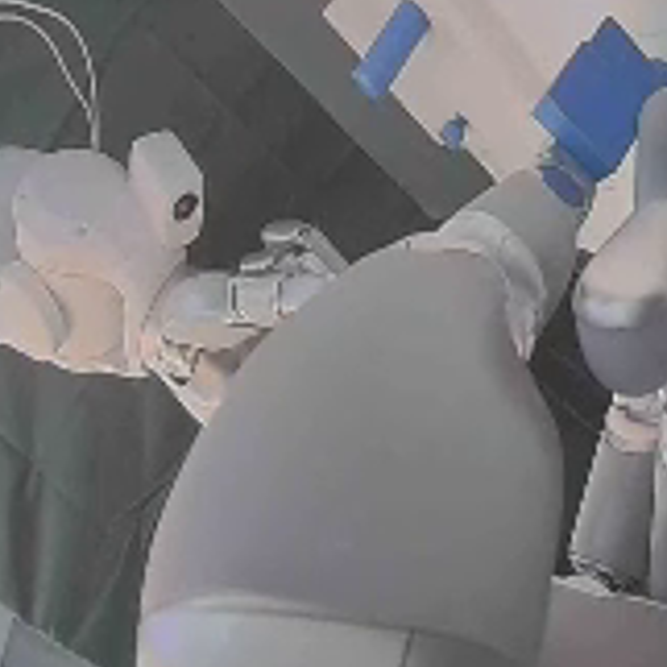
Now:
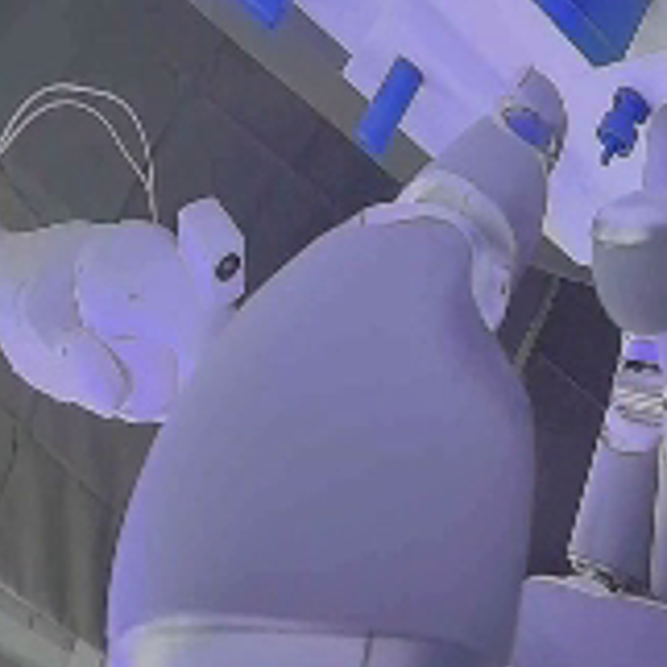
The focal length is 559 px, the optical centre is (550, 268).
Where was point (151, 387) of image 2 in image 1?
[92, 331]
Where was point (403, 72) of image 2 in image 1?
[409, 17]
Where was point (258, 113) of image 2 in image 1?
[204, 53]
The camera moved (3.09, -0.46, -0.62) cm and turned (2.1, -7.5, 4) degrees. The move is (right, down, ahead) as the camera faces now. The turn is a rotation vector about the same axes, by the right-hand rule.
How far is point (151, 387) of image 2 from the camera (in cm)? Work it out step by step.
Same point in image 1: (92, 331)
Lens distortion: too large to triangulate
Estimated depth ≈ 33.3 cm
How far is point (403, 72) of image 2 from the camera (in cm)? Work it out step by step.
Same point in image 1: (409, 17)
Lens distortion: too large to triangulate
Estimated depth ≈ 24.2 cm
